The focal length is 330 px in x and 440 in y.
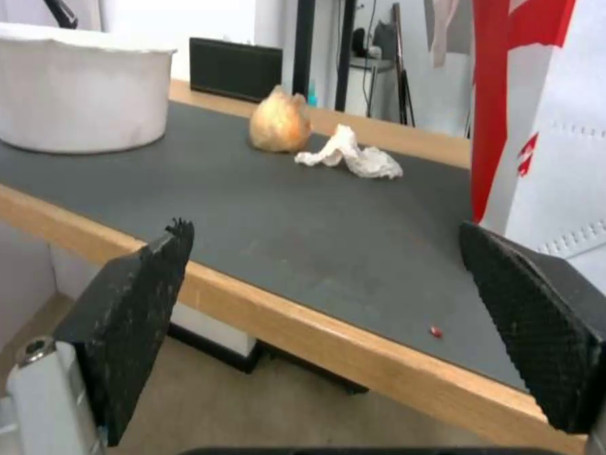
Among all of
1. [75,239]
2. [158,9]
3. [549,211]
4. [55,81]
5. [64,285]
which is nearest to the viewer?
[549,211]

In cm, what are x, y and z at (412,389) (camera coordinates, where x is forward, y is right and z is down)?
(19.5, 6.6, 7.3)

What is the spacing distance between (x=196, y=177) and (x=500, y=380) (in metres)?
0.319

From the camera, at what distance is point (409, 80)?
8.960ft

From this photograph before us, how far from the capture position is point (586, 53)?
7.70 inches

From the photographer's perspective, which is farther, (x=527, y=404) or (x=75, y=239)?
(x=75, y=239)

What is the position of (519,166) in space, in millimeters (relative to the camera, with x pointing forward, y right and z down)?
(223, 149, -31)

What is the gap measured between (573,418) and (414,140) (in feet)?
2.070

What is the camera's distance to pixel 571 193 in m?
0.209

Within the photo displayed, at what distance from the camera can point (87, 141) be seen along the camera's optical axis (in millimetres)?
374

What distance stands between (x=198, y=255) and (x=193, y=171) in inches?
5.88

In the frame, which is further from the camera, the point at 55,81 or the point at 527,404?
the point at 55,81

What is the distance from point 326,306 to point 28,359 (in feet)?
0.576

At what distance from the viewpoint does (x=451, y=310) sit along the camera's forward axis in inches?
9.26

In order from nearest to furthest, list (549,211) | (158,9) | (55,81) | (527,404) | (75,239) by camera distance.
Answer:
(527,404)
(549,211)
(75,239)
(55,81)
(158,9)

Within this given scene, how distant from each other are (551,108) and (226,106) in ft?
2.077

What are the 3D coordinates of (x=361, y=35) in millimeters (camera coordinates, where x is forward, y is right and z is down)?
(2071, 368, -909)

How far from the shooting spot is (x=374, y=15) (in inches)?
94.56

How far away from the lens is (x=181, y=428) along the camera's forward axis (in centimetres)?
100.8

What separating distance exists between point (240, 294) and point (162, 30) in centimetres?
97.1

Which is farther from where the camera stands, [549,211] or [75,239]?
[75,239]

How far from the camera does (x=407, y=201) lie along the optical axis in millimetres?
388

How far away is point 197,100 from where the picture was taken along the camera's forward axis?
0.732 metres
